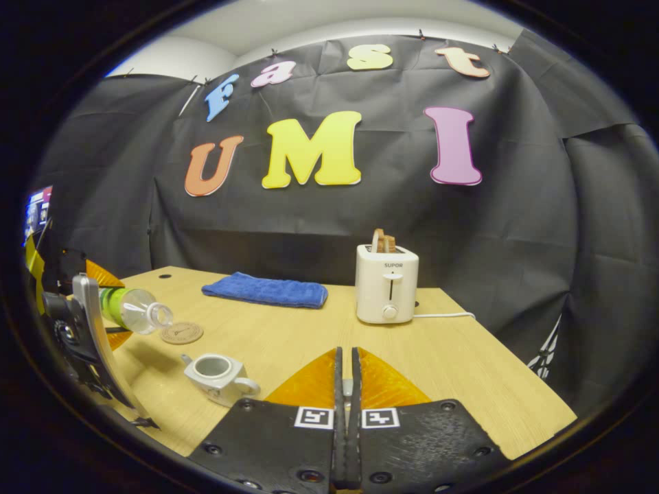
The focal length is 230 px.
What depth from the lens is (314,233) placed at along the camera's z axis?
682 mm

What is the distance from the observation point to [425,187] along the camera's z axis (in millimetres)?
557

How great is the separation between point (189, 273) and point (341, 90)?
994mm

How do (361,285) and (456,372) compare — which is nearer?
(456,372)

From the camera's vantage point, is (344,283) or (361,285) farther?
(344,283)

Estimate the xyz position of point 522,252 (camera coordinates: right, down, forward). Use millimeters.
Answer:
(573, 12, 462)

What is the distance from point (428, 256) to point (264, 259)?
542mm

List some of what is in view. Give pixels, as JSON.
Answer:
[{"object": "bottle", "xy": [132, 310]}, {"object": "teapot", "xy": [215, 374]}]

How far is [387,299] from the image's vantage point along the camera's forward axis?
0.412 meters

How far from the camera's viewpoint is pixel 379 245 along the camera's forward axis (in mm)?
501

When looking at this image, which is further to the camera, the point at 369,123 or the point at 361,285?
the point at 369,123

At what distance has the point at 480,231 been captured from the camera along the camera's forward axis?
525mm

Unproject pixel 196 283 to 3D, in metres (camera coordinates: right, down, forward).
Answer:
(-0.463, 0.135, 0.644)

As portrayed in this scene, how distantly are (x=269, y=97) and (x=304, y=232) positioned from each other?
2.285ft

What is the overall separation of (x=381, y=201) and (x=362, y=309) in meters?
0.355

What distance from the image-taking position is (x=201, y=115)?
80.6cm

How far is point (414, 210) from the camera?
582 mm

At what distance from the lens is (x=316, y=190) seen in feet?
2.207
